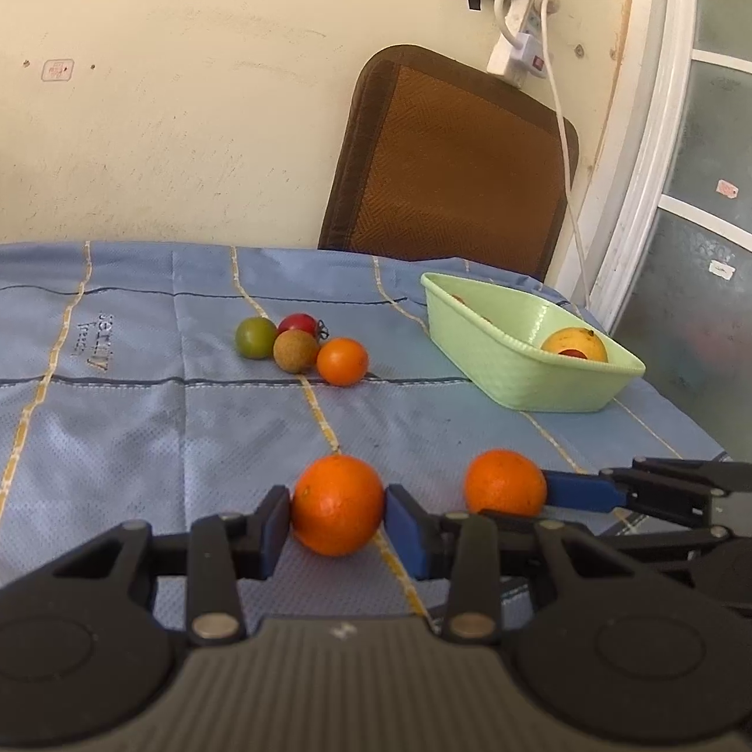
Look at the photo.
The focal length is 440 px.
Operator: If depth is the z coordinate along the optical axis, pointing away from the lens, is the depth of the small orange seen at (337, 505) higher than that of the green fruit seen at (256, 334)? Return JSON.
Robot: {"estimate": "no"}
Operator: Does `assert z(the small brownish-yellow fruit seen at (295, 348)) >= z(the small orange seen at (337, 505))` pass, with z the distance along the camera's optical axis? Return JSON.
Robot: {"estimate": "yes"}
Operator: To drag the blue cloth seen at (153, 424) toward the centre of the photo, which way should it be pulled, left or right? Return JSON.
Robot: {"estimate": "right"}
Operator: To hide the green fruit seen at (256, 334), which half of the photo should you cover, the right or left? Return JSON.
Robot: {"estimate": "left"}
